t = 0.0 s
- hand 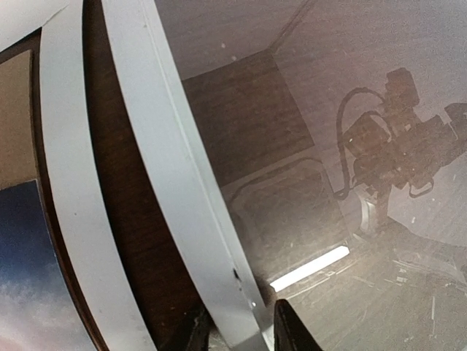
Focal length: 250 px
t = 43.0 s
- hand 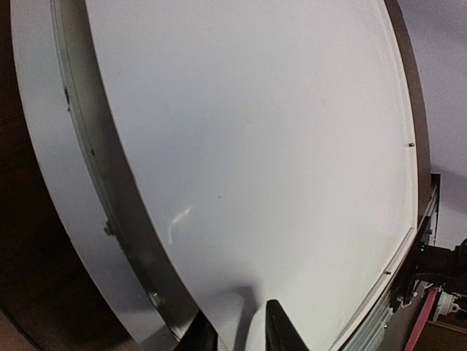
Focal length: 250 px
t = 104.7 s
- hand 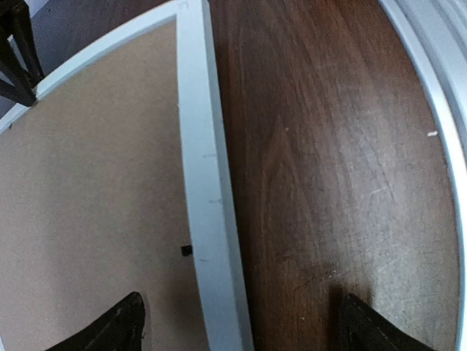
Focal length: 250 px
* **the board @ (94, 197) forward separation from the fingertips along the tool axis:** 2.1 in
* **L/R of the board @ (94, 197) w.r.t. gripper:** left
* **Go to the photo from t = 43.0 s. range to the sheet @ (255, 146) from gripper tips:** 2.9 in
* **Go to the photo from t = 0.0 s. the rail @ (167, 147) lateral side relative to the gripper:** left
